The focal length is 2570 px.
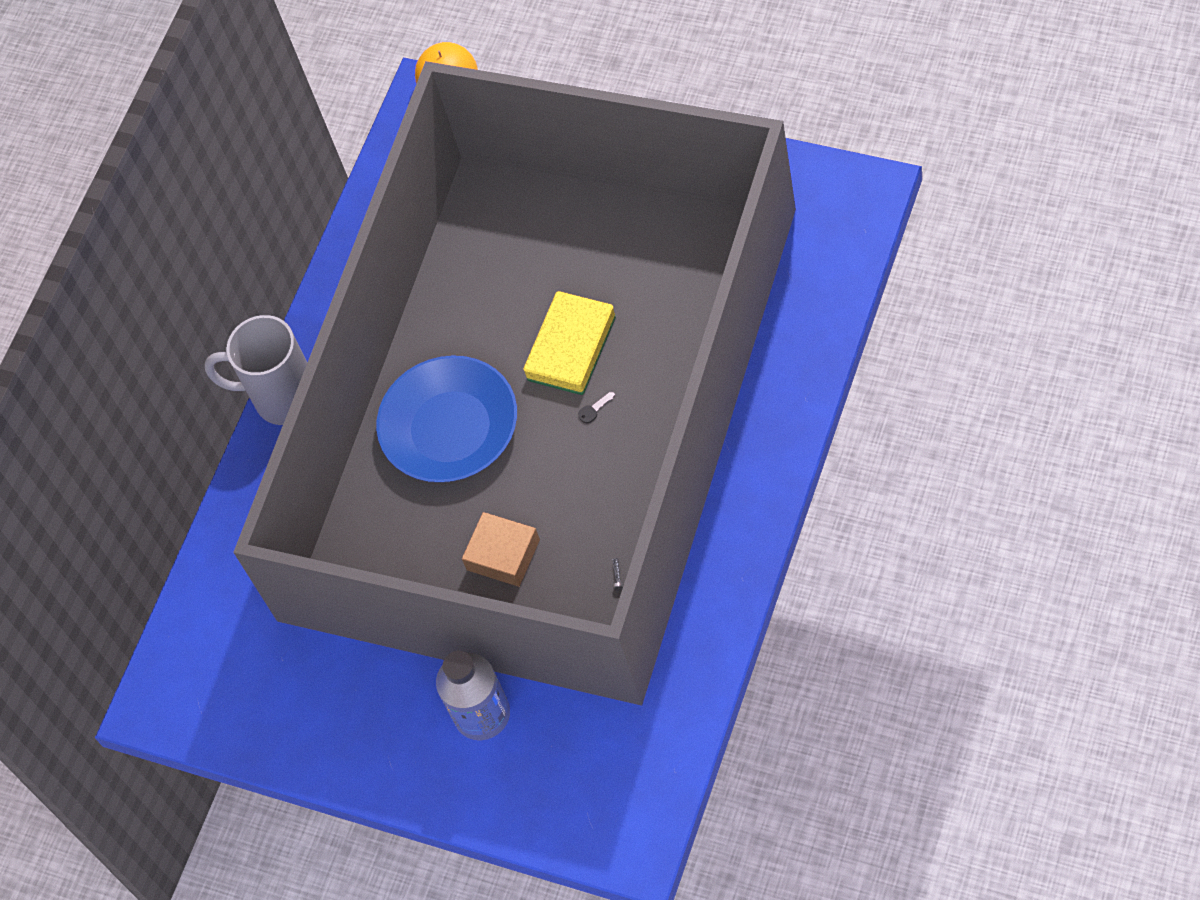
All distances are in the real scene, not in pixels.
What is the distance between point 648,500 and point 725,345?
18.7 centimetres

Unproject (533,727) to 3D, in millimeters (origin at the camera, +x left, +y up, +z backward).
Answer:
(67, -279, -2584)

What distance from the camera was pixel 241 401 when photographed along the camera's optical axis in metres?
3.18

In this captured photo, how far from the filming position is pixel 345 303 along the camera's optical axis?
265.8 centimetres

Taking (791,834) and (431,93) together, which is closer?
(431,93)

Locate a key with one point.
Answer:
[593,409]

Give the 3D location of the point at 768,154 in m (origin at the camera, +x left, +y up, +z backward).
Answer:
(-0.174, 0.305, -2.656)

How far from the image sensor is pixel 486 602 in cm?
246.6

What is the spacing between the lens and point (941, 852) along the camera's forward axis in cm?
322.5

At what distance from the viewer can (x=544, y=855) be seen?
2.52m

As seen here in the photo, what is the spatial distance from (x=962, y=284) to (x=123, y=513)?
1.27m

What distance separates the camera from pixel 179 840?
3325 mm

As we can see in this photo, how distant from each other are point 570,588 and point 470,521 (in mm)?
136

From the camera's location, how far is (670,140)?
2750 millimetres

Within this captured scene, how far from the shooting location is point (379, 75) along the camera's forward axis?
3.91m

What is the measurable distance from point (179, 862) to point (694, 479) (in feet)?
3.61

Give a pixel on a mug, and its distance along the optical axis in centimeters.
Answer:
[263,365], 279.9 centimeters

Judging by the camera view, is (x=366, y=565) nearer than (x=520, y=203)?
Yes

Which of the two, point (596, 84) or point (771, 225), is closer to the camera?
point (771, 225)
